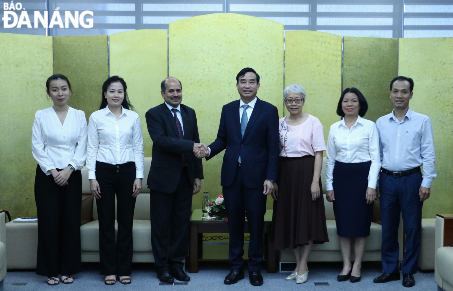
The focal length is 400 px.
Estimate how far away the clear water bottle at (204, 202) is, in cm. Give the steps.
Edges: (206, 191), (203, 216)
True span: about 24.4 cm
Span in pixels = sqrt((206 - 203)^2 + (216 - 191)^2) = 25 px
Distance from the camera = focal length * true span / span in pixels = 400 * 24.4 / 25 = 390.4 cm
